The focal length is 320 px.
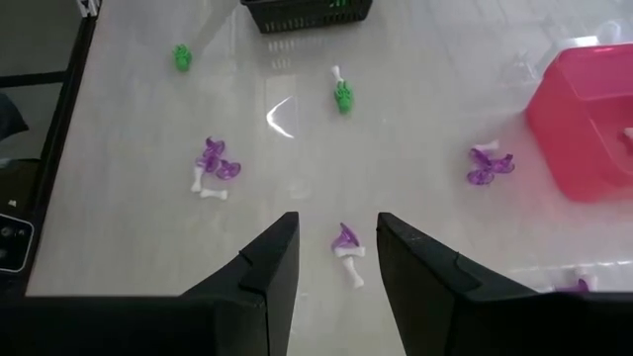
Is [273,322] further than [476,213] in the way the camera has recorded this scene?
No

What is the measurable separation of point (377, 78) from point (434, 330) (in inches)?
12.62

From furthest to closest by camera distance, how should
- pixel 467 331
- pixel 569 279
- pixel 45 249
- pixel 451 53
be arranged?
1. pixel 451 53
2. pixel 45 249
3. pixel 569 279
4. pixel 467 331

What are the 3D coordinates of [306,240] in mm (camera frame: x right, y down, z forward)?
(-8, 56, 277)

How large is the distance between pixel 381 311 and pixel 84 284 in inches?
9.69

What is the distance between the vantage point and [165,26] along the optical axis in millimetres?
409

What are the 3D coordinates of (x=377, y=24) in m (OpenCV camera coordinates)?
(0.076, -0.186, 0.393)

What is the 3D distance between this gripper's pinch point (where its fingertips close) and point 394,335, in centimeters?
17.5

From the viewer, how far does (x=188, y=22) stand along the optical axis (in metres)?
0.410

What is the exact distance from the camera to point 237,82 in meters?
0.360

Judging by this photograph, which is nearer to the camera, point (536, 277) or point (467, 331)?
point (467, 331)

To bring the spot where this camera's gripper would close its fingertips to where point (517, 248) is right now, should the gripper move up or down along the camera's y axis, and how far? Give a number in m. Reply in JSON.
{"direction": "down", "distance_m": 0.042}

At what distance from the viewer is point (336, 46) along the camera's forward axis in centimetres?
37.9

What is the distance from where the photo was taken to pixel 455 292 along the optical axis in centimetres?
6.1

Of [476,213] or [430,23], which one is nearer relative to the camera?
[476,213]

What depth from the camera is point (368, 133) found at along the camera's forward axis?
32.3cm

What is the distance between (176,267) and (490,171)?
0.958 ft

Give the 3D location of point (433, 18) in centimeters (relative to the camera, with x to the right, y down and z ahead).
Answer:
(14.6, -19.4, 39.4)

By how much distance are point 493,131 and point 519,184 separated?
0.195 feet

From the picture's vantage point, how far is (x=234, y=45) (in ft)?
1.268

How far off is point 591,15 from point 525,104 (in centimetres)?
17.4

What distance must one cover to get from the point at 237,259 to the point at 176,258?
0.760ft

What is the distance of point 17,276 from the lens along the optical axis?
0.265 m

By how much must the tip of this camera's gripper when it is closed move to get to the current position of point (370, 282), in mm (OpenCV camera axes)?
(34, 68, 151)

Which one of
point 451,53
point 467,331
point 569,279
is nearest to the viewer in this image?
point 467,331

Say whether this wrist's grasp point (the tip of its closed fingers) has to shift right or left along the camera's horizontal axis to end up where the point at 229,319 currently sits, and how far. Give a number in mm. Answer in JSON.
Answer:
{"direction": "left", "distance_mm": 21}

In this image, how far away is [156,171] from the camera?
313mm
